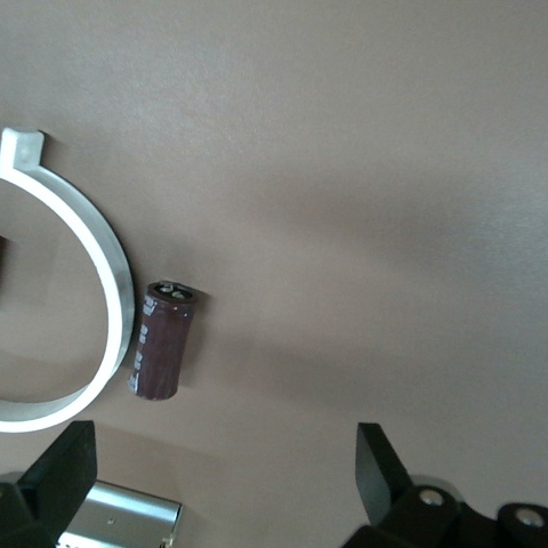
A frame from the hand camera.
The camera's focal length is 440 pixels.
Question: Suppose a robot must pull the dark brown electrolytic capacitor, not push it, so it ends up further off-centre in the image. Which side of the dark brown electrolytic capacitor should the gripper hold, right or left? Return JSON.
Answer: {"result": "left"}

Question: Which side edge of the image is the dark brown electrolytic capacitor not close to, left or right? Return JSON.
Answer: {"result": "right"}

